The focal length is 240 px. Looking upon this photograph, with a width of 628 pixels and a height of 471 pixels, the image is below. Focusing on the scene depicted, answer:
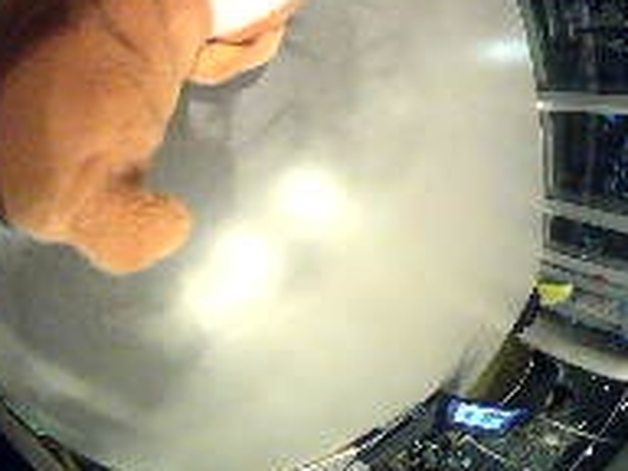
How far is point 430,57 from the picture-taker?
6.38 inches

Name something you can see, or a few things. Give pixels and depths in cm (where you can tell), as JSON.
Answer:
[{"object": "orange plush toy", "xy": [93, 103]}, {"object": "grey table", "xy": [371, 237], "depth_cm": 21.2}]

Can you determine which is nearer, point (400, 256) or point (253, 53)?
point (253, 53)

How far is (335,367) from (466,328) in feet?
1.154

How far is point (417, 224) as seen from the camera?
238 millimetres

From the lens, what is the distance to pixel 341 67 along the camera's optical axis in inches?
5.34

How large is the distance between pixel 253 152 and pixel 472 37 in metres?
0.269

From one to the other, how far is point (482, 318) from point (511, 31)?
598 mm

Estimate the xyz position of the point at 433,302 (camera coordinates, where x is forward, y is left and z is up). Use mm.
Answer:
(324, -160, -101)

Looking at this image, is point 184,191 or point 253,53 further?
point 184,191

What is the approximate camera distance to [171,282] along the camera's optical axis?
148 millimetres

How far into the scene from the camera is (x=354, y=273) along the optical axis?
0.721 ft

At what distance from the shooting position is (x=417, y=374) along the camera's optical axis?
408 millimetres

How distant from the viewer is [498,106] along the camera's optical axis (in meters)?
0.240

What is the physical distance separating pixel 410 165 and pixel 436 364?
43.8 cm

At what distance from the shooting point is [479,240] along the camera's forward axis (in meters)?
0.335

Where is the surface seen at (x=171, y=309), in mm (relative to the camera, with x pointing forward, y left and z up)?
(155, 93, -53)

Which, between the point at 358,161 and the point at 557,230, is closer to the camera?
the point at 358,161
